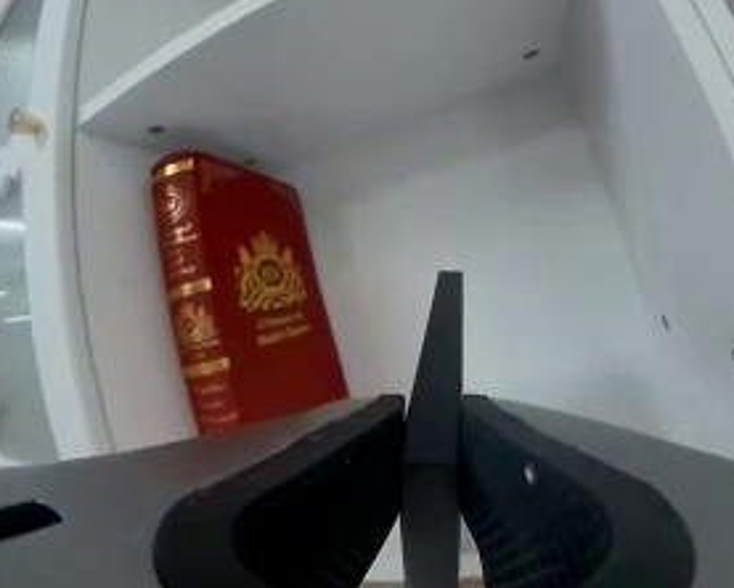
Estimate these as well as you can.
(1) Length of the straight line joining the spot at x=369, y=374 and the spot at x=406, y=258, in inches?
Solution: about 5.3 inches
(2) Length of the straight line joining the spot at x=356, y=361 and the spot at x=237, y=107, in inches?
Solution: about 11.2 inches
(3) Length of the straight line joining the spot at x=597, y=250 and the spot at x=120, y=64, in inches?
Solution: about 19.0 inches
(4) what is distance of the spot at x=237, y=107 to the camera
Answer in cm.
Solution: about 29.6 centimeters
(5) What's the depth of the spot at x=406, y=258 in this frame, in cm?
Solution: about 41.9 centimeters
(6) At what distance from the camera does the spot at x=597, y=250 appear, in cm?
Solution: about 34.2 centimeters
